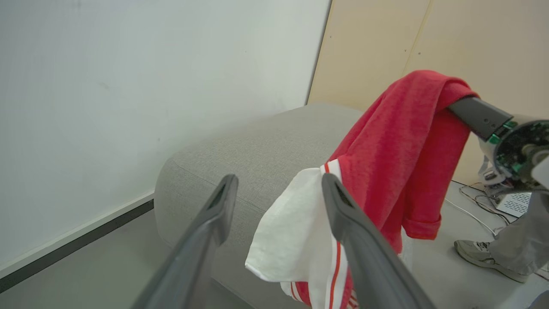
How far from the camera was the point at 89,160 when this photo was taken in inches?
20.20

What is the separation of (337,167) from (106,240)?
732 millimetres

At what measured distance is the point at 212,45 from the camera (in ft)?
2.326

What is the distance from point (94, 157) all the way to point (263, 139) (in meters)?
0.437

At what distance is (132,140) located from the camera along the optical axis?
1.952ft

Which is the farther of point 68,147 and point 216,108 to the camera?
point 216,108

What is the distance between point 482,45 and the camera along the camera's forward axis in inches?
44.36

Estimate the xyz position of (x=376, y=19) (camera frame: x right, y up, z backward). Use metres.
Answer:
(0.639, 0.908, -1.276)

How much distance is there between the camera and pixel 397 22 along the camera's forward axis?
123.9cm

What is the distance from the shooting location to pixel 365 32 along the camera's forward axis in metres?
1.327

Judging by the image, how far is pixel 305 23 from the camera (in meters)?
1.213

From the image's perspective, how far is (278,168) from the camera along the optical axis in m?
0.450

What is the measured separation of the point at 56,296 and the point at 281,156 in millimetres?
622

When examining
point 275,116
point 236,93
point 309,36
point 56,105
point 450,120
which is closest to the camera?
point 450,120

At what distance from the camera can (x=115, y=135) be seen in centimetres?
54.6

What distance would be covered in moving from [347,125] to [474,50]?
112.7 centimetres

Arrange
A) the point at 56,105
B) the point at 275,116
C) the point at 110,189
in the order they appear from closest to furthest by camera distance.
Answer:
the point at 56,105 < the point at 110,189 < the point at 275,116

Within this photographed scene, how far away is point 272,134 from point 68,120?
1.559 feet

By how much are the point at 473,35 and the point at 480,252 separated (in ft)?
3.930

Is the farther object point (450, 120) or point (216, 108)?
point (216, 108)

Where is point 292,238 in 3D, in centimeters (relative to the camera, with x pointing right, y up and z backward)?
(1.8, -7.8, -22.0)

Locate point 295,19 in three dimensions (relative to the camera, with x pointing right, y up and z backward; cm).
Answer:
(11.1, 77.9, -110.2)

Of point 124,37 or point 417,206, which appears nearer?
point 417,206
